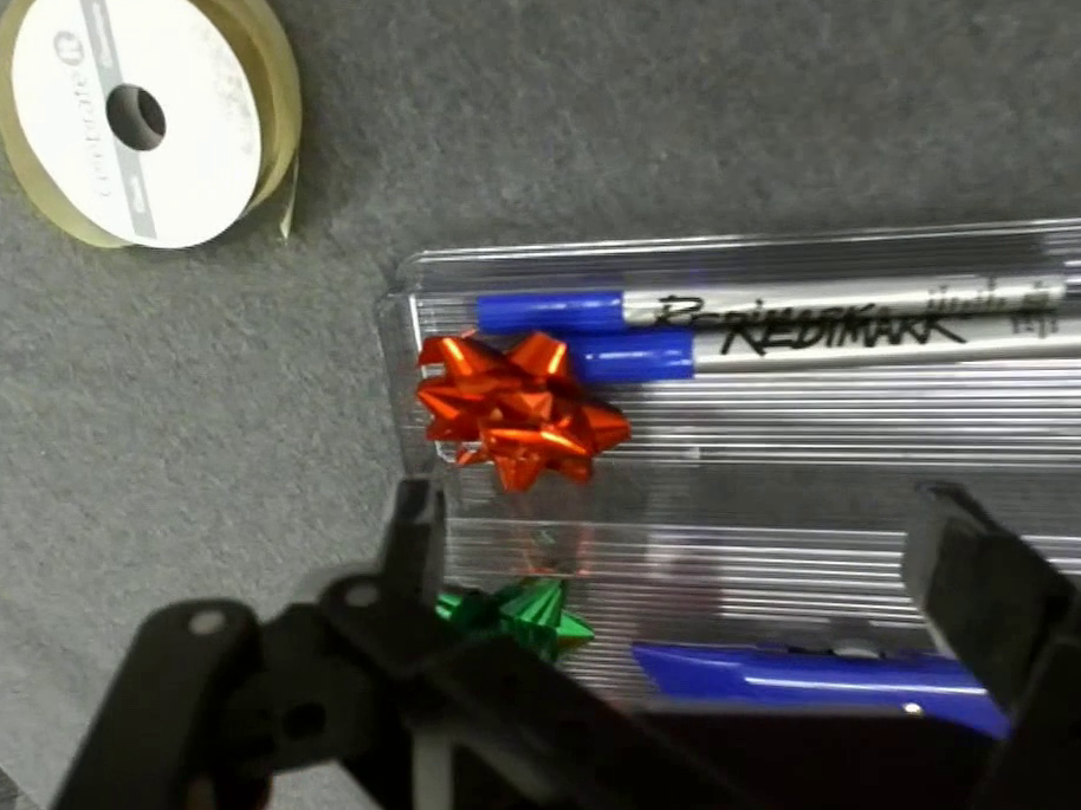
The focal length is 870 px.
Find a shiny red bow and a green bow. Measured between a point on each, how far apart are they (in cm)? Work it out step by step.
Shiny red bow: pixel (525, 410), depth: about 25.9 cm
Green bow: pixel (532, 616), depth: about 27.7 cm
Offset across the image: about 6.6 cm
Depth offset = 27.7 - 25.9 = 1.8 cm
Straight-line distance = sqrt(offset across the image^2 + depth offset^2) = sqrt(6.6^2 + 1.8^2) = 6.8 cm
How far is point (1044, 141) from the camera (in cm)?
22.5
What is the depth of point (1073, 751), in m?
0.081
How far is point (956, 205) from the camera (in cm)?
23.8
